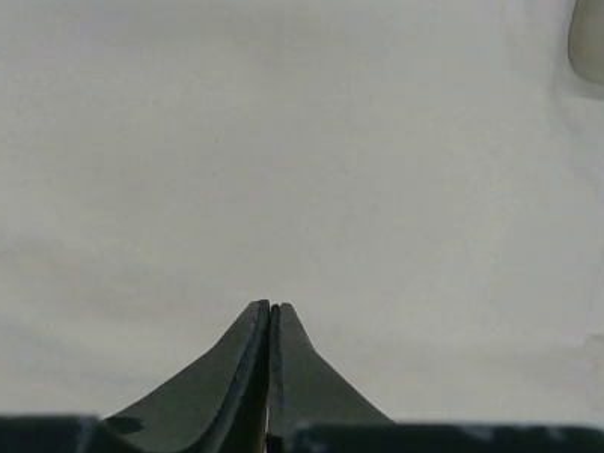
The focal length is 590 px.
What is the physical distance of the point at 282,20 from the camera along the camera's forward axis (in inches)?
11.46

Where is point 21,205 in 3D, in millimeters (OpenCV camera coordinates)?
(-137, -10, 288)

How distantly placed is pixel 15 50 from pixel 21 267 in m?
0.106

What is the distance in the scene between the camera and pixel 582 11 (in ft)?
1.046

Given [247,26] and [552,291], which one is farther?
[552,291]

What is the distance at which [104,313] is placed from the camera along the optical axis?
1.045ft

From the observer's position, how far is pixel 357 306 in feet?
1.185

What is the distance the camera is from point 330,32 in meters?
0.299

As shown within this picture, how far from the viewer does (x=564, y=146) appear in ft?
1.182

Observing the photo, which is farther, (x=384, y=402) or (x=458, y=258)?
(x=384, y=402)

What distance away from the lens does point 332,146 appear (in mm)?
321

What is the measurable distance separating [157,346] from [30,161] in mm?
122

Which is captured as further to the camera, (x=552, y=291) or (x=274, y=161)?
(x=552, y=291)

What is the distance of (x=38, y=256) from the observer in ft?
0.979

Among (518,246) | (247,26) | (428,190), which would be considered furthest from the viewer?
(518,246)

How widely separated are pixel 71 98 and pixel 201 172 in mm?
71

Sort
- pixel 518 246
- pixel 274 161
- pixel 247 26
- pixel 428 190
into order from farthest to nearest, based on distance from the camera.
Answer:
pixel 518 246 > pixel 428 190 > pixel 274 161 > pixel 247 26

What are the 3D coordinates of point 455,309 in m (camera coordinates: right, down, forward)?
(0.099, 0.054, 0.382)

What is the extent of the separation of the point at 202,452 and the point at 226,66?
0.840ft

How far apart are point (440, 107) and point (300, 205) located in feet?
0.309

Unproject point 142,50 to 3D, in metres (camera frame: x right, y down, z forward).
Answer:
(-0.075, -0.083, 0.279)

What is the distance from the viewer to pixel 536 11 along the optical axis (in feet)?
1.066

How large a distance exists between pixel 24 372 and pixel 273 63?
21.2 centimetres
